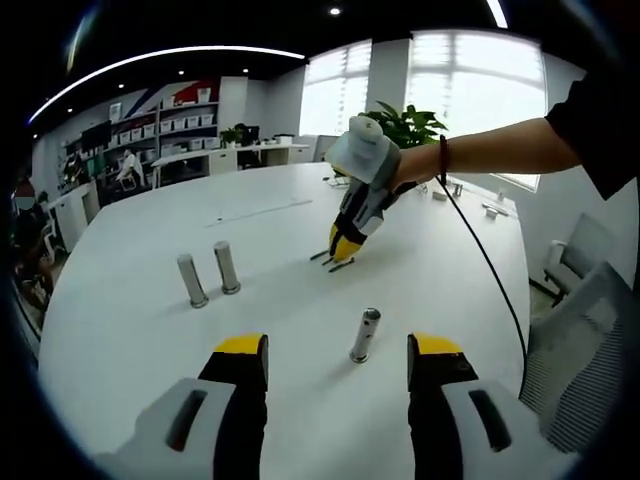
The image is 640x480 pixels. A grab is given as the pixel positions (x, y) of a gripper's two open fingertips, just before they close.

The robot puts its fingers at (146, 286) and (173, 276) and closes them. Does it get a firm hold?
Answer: No

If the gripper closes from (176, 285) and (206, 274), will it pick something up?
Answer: Yes

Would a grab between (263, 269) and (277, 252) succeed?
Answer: No

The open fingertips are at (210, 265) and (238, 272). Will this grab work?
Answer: Yes

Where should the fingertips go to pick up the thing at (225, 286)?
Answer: [[210, 270], [241, 263]]

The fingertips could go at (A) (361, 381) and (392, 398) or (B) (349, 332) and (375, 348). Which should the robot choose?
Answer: B

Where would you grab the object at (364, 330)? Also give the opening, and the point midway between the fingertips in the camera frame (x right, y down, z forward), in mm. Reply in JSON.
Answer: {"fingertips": [[345, 343], [384, 330]], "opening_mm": 38, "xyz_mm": [28, 79, 166]}

